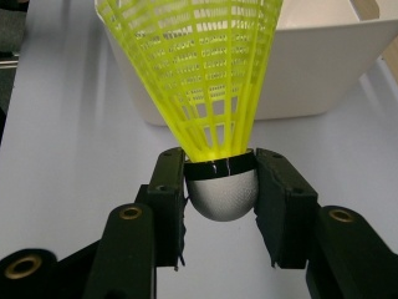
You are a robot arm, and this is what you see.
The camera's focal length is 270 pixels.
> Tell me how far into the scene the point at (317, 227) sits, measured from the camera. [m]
0.069 meters
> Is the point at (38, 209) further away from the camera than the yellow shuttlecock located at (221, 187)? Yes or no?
yes
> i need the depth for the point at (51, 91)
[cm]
34.2 centimeters
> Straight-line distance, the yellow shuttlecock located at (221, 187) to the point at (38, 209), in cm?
26.4 centimeters
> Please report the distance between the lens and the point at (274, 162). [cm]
9.0 centimeters
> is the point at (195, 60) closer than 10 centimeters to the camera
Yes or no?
yes
